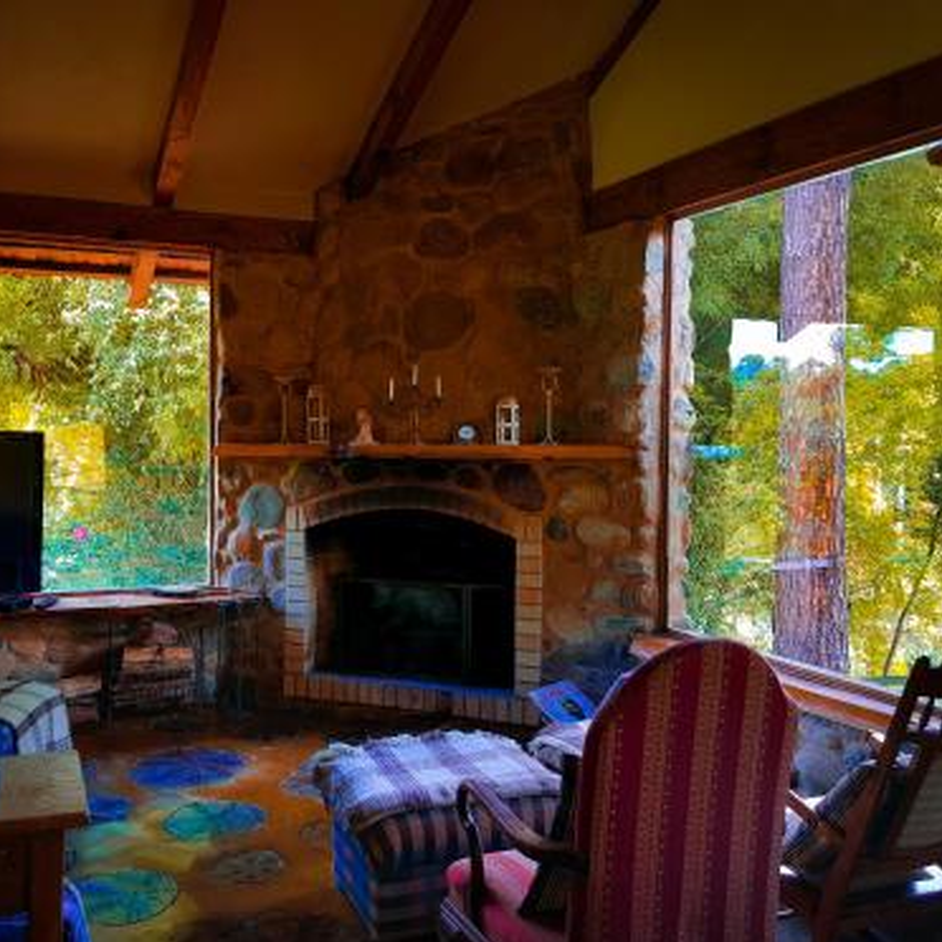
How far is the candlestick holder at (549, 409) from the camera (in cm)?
452.3
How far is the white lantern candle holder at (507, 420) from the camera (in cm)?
454.3
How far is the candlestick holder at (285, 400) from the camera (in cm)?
488.3
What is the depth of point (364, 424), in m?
4.654
